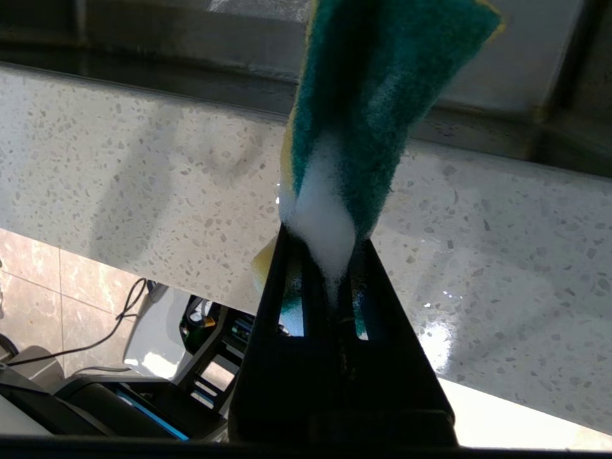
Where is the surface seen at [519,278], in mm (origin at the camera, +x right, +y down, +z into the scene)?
(88, 20, 176)

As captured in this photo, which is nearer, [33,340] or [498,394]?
[498,394]

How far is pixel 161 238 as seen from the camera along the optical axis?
0.222 metres

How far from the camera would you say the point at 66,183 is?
228 mm

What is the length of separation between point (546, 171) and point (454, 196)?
3.5cm

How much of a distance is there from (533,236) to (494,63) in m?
0.228

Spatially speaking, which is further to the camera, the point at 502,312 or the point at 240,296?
the point at 240,296

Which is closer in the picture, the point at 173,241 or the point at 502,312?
the point at 502,312

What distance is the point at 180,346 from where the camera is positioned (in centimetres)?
105.5

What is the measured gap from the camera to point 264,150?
0.632 ft

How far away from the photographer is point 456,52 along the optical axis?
0.288 ft

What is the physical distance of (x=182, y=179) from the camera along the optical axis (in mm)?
208

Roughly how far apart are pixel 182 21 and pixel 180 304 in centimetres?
77.1

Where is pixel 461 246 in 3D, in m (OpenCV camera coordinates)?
(0.066, 0.007, 0.179)

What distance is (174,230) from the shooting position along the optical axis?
0.714 feet

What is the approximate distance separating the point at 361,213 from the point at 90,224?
19.6 cm

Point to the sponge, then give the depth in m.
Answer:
(375, 95), 0.091 m

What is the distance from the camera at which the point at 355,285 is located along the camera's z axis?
100mm
